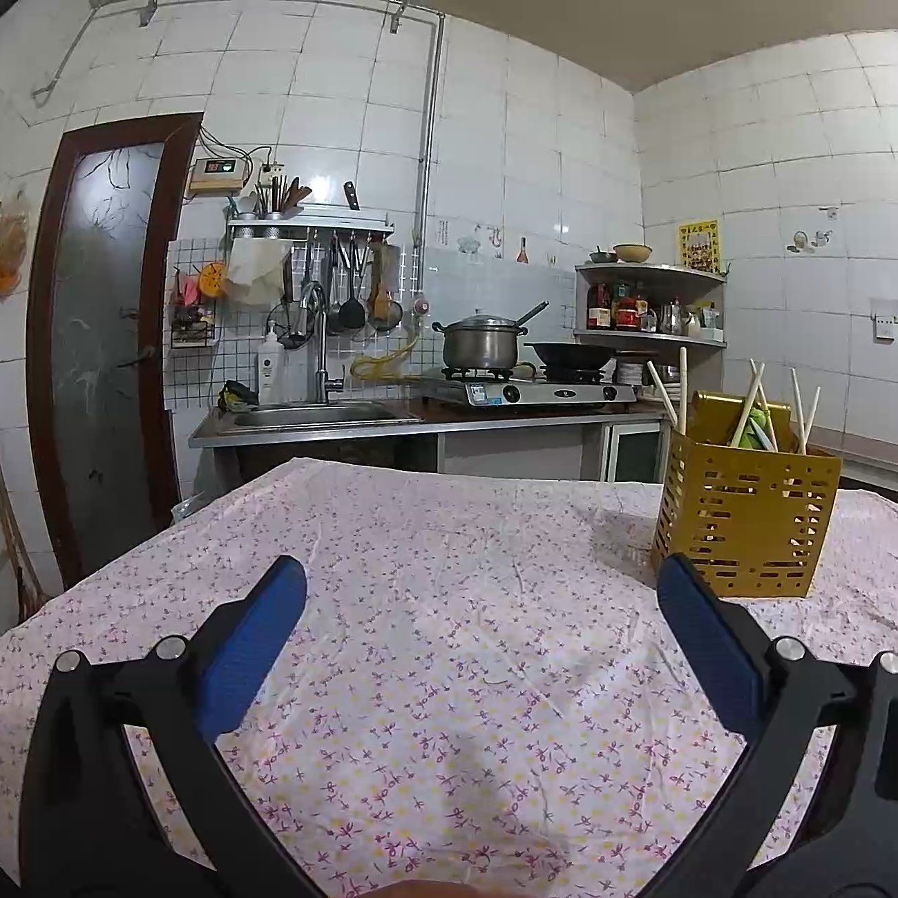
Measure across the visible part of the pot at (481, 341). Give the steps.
True size ≈ 17.1 cm
Edge pixels: (489, 315), (497, 369)
Apparent size = sqrt((497 - 489)^2 + (369 - 315)^2) = 55 px
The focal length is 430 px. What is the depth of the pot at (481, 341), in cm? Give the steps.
Distance = focal length * true size / apparent size = 430 * 17.1 / 55 = 133.7 cm
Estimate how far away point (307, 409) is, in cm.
123.4
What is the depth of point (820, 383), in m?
1.361
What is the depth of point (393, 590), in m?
0.311
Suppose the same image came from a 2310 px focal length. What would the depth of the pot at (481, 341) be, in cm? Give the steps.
Distance = focal length * true size / apparent size = 2310 * 17.1 / 55 = 718.2 cm
